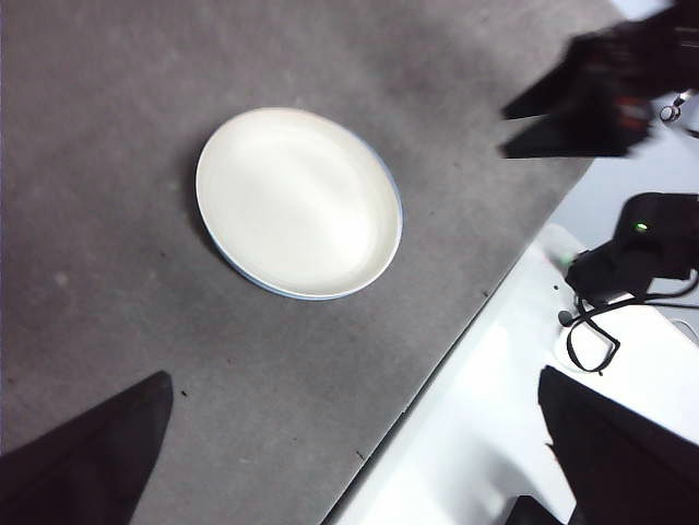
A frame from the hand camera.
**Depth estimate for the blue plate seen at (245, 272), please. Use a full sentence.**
The blue plate seen at (245, 272) has a depth from the camera of 442 millimetres.

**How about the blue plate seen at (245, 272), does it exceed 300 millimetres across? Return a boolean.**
False

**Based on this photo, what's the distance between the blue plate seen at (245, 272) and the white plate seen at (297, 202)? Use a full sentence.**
A straight line from the blue plate seen at (245, 272) to the white plate seen at (297, 202) would be 99 millimetres long.

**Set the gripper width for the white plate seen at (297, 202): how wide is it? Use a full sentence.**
To fit around the white plate seen at (297, 202), the fingers should spread 206 millimetres.

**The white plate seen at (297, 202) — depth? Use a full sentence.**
In camera coordinates, the white plate seen at (297, 202) has a depth of 501 millimetres.

